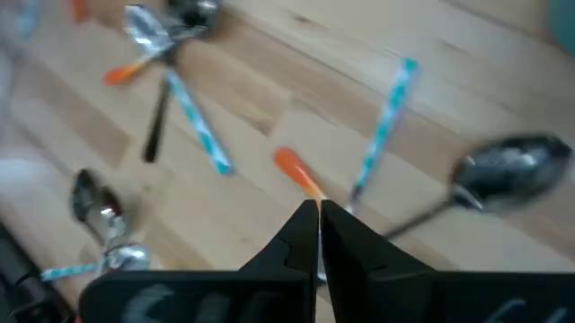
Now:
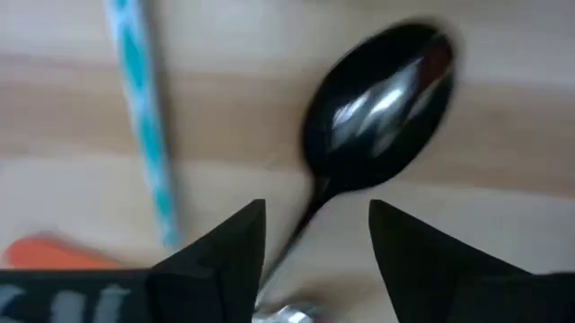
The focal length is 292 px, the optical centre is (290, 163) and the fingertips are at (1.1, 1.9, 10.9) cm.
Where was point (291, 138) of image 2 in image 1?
[448, 163]
